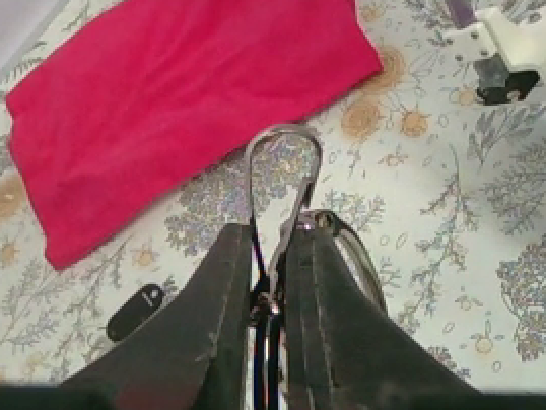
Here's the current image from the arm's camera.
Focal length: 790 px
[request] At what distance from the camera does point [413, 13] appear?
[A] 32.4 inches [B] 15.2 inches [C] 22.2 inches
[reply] C
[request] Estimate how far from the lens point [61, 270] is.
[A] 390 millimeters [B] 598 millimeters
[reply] B
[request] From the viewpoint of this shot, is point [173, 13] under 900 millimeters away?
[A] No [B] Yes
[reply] B
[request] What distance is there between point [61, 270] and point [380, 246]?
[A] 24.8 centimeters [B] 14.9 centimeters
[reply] A
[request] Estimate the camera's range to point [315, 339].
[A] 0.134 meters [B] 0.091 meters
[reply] B
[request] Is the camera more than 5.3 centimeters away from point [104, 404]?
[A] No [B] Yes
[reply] A
